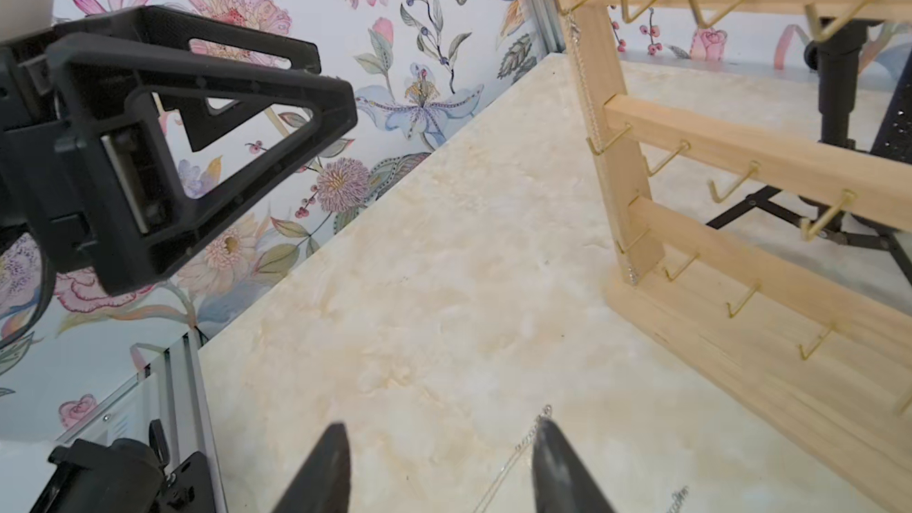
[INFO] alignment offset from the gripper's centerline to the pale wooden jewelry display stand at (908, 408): Right: 27.3 centimeters and down: 14.1 centimeters.
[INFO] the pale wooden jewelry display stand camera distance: 27.1 centimeters.
